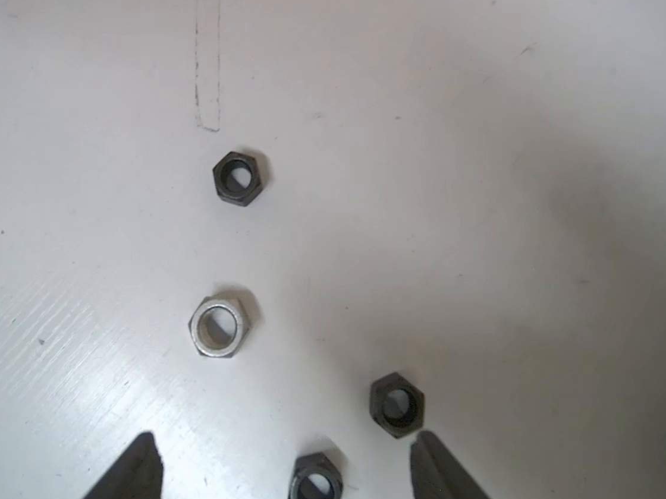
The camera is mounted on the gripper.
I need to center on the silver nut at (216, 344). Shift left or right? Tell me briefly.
Left!
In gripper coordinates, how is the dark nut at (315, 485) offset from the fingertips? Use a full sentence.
It's 13 mm right, 76 mm down and 41 mm forward in the gripper's frame.
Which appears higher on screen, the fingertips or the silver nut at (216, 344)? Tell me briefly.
In the photo, the silver nut at (216, 344) appears higher than the fingertips.
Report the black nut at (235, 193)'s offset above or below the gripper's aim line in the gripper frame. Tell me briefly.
It's 20 mm up.
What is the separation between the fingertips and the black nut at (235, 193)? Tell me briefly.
The fingertips are 108 mm from the black nut at (235, 193).
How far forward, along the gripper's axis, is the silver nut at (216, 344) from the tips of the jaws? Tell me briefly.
72 mm ahead.
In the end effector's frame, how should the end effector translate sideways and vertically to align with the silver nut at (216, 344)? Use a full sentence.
It's 29 mm left and 33 mm down in the gripper's frame.
